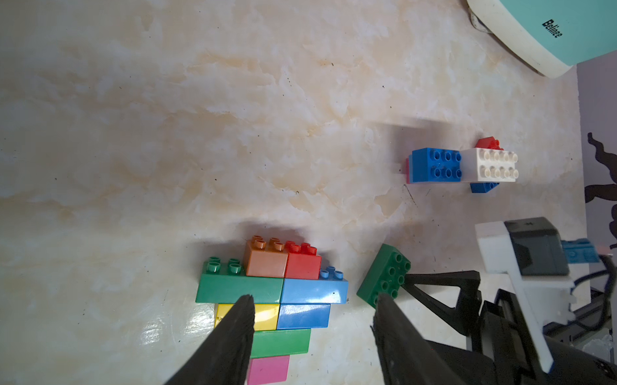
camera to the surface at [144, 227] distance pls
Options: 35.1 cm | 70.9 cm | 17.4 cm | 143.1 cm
17.4 cm
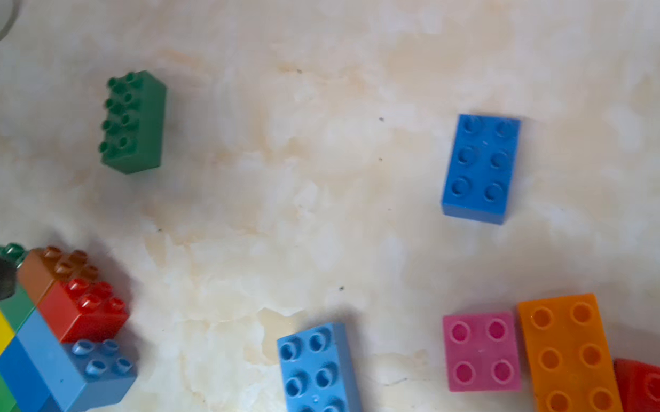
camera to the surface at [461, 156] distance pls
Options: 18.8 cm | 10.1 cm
18.8 cm
